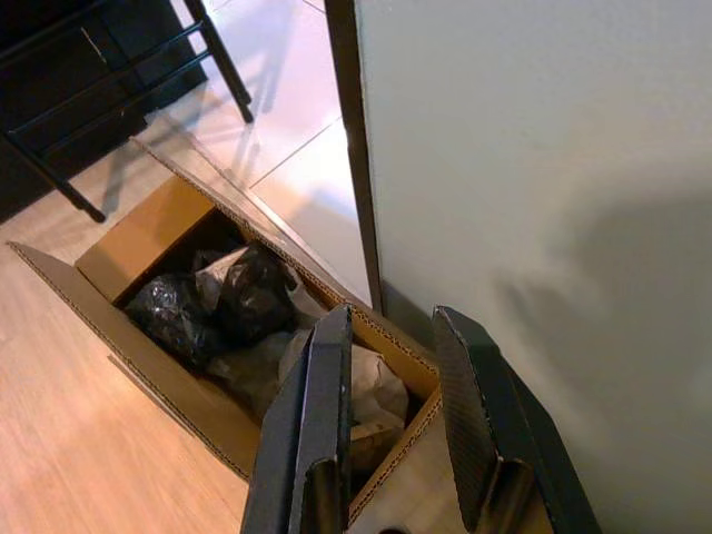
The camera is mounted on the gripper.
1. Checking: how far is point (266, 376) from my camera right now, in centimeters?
59.2
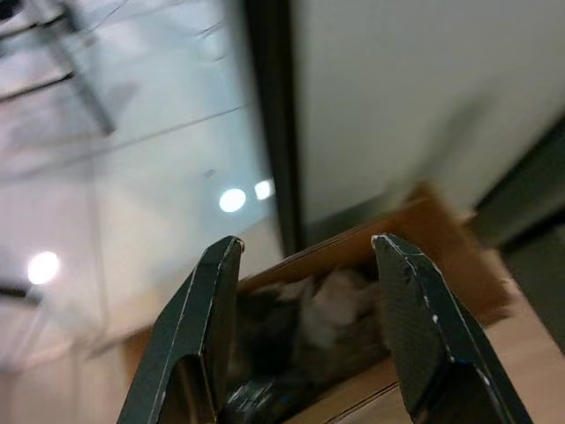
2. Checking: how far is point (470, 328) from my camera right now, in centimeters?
7.1
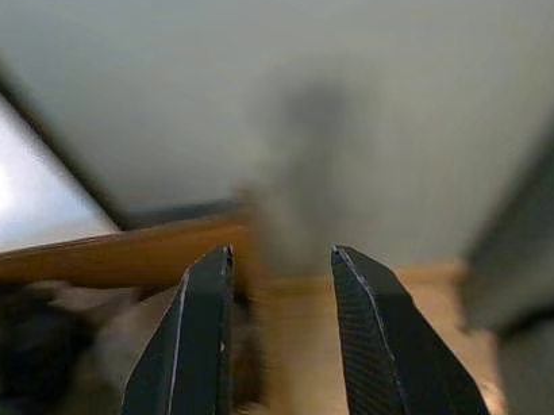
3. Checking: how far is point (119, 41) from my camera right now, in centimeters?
34.4
